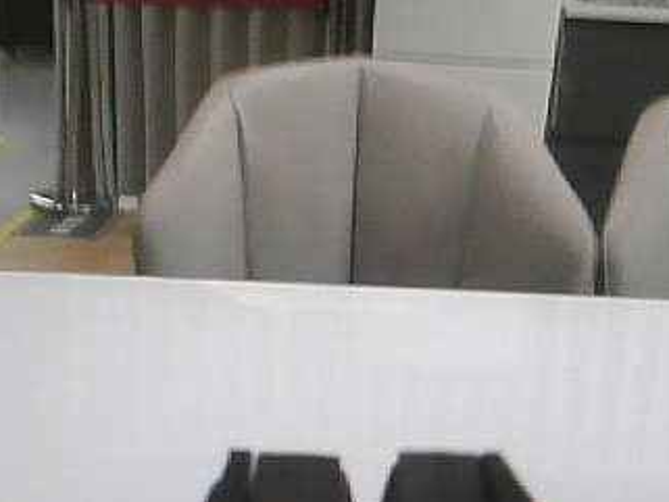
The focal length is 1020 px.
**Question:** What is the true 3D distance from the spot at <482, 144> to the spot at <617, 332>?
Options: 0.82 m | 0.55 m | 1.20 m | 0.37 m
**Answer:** 0.37 m

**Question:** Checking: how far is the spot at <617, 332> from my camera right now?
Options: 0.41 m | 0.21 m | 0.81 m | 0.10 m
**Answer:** 0.81 m

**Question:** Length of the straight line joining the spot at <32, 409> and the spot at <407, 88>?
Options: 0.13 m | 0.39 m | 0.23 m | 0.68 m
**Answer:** 0.68 m

